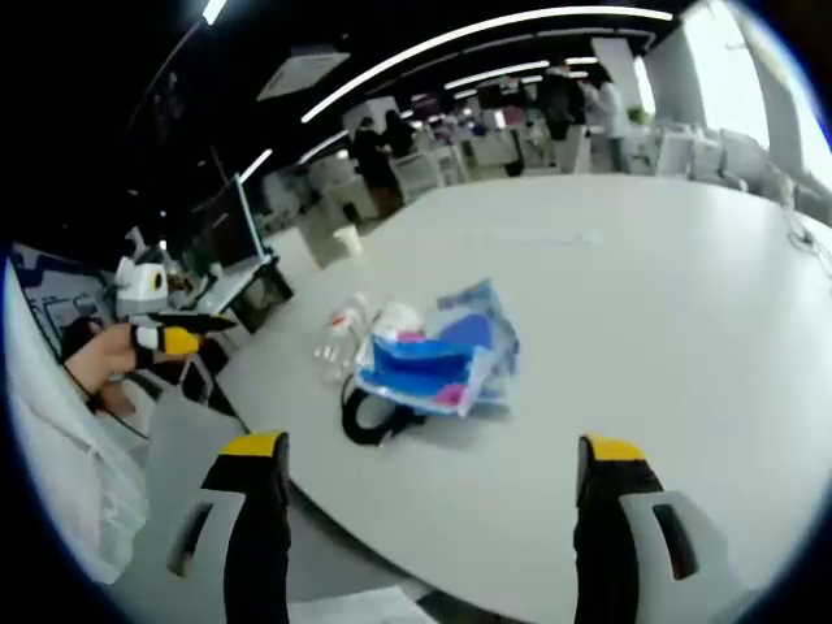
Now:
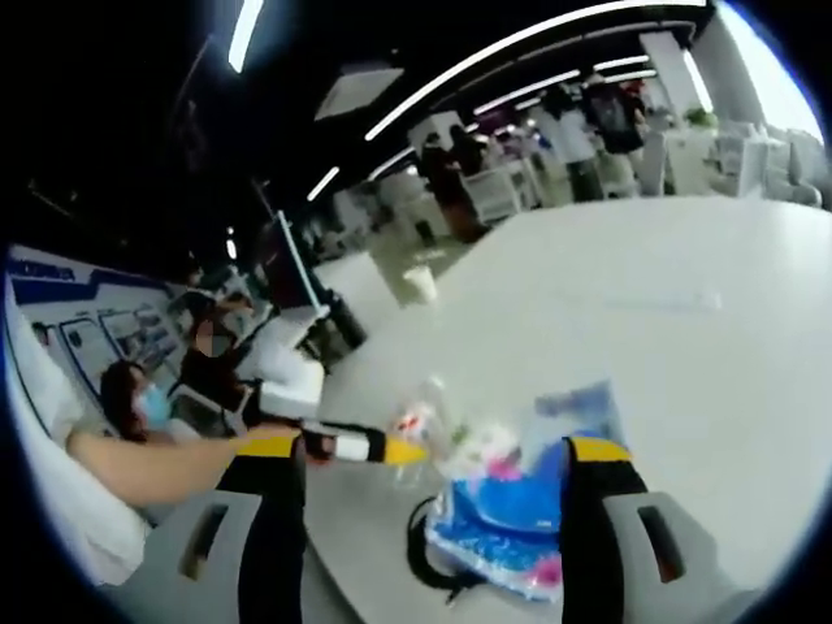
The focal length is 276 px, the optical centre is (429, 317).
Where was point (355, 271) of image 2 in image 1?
[285, 242]
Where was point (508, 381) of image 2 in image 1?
[417, 295]
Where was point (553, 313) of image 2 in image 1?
[455, 252]
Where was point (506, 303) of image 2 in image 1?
[418, 249]
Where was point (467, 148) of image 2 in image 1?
[399, 132]
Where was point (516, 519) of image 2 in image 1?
[424, 353]
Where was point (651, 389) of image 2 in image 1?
[531, 289]
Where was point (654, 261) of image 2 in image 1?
[546, 216]
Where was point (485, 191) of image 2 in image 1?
[412, 173]
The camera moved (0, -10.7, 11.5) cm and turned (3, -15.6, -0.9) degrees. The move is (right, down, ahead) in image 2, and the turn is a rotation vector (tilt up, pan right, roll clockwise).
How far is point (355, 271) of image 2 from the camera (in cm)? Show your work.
Same point in image 1: (285, 242)
Lens distortion: too large to triangulate
Depth ≈ 208.6 cm
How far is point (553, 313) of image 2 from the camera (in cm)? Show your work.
Same point in image 1: (455, 252)
Lens distortion: too large to triangulate
Depth ≈ 45.8 cm
